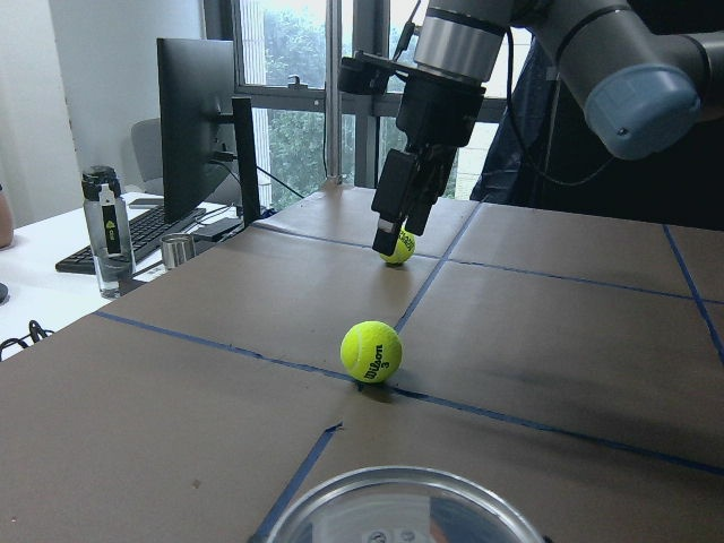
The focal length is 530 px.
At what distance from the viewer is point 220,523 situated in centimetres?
41.3

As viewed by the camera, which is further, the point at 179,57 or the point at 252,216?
the point at 252,216

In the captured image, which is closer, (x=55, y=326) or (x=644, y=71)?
(x=644, y=71)

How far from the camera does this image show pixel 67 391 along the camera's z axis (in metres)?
0.562

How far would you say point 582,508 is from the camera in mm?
433

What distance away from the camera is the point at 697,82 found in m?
0.437

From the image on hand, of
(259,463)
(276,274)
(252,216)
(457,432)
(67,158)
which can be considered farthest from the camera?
(67,158)

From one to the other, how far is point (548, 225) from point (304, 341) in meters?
0.679

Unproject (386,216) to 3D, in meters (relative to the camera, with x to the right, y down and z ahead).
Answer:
(0.022, -0.054, 0.494)

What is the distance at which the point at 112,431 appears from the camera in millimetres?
506

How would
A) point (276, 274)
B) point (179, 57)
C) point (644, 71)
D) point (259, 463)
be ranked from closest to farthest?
1. point (644, 71)
2. point (259, 463)
3. point (276, 274)
4. point (179, 57)

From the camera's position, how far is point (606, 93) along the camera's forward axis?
1.433 ft

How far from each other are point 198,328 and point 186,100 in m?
0.500

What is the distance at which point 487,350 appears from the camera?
25.88 inches

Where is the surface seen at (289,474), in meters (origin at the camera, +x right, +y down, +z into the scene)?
(-0.064, 0.175, 0.461)

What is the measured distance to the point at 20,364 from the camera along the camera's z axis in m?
0.606

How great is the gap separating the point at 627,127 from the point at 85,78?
2.219m

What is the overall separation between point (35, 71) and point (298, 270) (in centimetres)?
178.3

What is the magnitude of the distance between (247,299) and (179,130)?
1.262 feet

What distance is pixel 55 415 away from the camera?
0.525m

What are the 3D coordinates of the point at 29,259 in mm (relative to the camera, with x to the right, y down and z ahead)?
(-720, -32, 1137)

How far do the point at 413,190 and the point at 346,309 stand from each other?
29.3 centimetres
